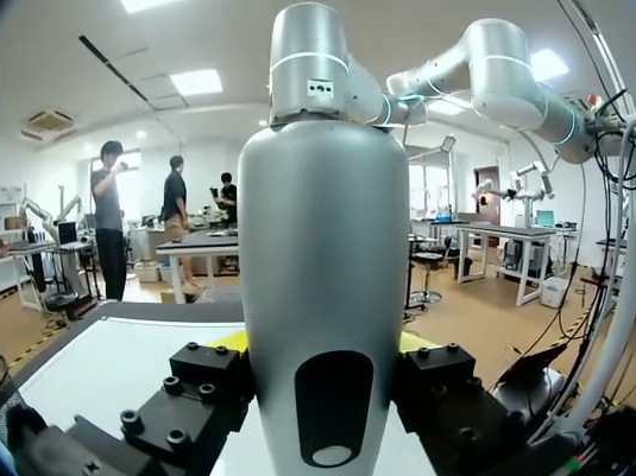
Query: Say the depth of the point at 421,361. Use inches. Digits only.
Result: 2.9
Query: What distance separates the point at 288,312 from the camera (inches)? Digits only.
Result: 2.7
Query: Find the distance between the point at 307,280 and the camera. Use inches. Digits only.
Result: 2.7
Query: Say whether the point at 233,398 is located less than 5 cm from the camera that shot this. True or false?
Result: False
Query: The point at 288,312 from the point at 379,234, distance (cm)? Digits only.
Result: 3.4
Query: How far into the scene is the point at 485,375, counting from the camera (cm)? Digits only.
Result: 108.2
